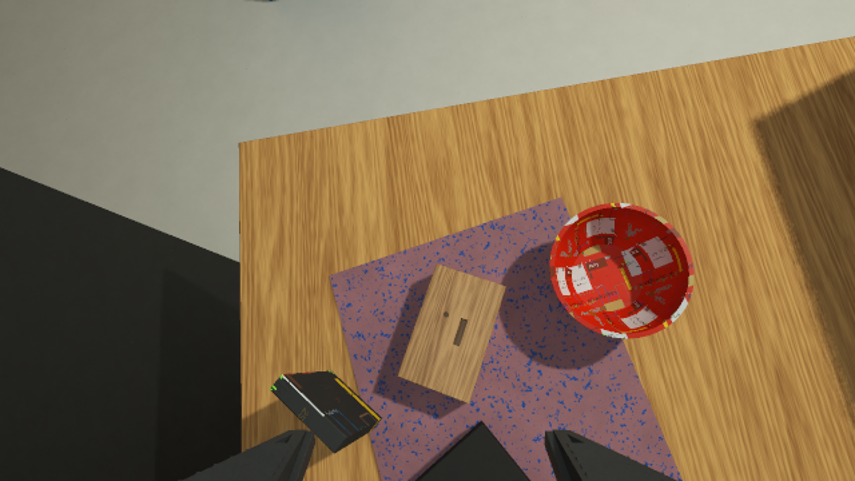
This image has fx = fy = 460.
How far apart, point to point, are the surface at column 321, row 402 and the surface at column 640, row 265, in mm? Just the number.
311

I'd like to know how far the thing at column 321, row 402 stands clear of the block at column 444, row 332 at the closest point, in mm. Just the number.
42

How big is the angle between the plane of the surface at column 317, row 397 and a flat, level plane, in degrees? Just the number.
90

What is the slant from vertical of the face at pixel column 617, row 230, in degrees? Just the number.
33

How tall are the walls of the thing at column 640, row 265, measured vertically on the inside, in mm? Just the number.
45

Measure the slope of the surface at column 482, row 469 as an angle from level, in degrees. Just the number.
0

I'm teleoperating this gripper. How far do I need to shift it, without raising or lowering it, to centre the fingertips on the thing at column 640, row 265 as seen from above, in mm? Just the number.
164

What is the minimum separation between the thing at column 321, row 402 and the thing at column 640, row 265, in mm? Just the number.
192

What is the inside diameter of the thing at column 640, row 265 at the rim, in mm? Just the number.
110

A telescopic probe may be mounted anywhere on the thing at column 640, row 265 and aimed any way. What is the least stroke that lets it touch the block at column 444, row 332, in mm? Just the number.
41

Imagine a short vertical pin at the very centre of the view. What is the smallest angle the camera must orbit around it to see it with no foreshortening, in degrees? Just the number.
74

